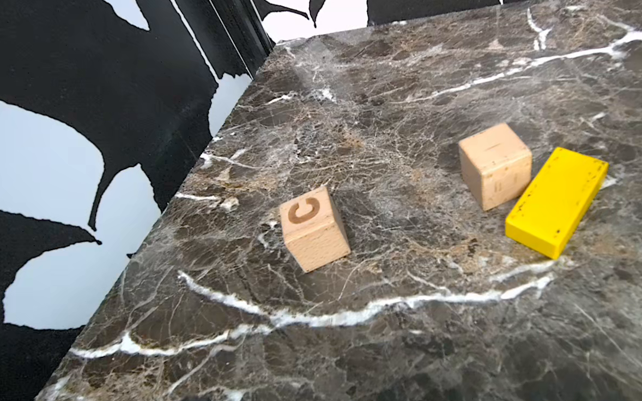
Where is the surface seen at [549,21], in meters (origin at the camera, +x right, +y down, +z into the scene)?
(0.199, -0.146, 0.287)

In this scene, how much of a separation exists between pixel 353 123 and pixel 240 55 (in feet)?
0.809

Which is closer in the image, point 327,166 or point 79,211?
point 327,166

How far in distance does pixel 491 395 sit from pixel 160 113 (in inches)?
14.11

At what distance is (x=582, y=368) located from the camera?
13.2 cm

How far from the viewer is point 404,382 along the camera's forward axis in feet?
0.521

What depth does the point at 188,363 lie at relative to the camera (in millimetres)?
213

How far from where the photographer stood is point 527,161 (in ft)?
0.579

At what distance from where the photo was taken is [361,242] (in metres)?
0.218

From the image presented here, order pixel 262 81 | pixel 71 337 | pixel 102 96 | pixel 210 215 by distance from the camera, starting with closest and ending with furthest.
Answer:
1. pixel 210 215
2. pixel 71 337
3. pixel 102 96
4. pixel 262 81

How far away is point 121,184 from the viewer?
347 millimetres

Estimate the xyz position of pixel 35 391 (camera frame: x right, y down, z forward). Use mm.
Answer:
(-188, 122, 290)

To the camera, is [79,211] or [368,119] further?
[79,211]

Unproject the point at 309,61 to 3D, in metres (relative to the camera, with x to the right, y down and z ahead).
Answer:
(-0.008, -0.136, 0.393)

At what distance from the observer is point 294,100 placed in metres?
0.355

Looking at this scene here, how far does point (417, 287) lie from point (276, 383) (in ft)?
0.268

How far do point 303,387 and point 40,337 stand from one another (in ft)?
0.709

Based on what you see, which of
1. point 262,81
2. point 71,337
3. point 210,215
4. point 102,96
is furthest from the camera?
point 262,81

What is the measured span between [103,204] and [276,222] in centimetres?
16.3

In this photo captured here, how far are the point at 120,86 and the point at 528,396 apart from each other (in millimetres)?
367

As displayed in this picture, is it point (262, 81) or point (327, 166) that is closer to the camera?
point (327, 166)

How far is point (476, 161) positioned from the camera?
0.184 metres

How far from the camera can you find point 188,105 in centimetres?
41.1
